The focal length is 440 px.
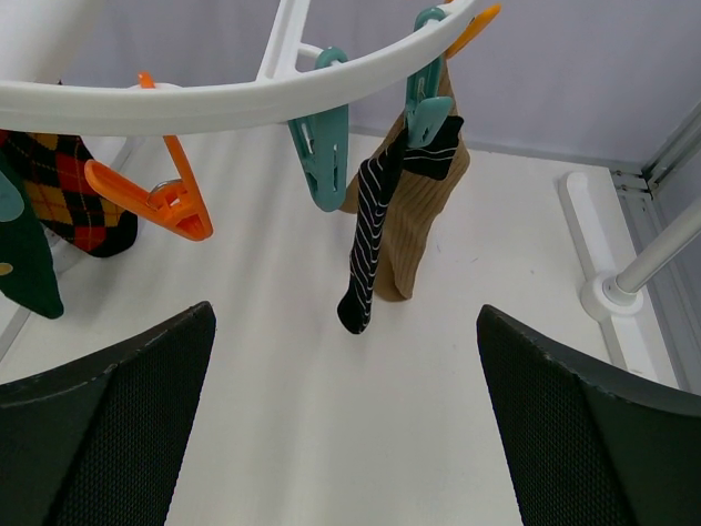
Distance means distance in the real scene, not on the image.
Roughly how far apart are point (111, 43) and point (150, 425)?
0.626 m

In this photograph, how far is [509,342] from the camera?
0.395 ft

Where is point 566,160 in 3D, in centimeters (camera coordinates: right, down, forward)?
(31.3, -14.9, 62.5)

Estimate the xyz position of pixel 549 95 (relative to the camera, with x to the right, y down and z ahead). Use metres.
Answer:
(0.262, -0.220, 0.565)

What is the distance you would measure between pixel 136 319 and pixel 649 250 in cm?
50.1

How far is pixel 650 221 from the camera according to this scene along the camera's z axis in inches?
23.19

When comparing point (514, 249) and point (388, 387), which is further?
point (514, 249)

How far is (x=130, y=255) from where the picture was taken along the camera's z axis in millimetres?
475

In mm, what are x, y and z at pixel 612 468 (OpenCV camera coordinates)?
(45, 35, 73)

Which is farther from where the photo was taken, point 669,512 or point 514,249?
point 514,249

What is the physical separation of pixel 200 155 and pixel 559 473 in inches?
22.10

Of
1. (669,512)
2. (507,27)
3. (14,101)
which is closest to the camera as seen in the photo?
(669,512)

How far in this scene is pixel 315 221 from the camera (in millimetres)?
518

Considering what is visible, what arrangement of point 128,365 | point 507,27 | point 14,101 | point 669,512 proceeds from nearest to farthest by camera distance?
1. point 669,512
2. point 128,365
3. point 14,101
4. point 507,27

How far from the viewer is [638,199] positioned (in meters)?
0.608

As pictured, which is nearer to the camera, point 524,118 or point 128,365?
point 128,365

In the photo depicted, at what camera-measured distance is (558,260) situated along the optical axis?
1.687ft

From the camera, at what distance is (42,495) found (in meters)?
0.070

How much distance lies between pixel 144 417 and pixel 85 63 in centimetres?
66.1

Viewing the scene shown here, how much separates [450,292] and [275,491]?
26.3cm

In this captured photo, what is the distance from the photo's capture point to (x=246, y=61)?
1.851 ft

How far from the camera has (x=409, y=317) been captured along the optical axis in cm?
45.8

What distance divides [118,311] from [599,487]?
1.499 ft
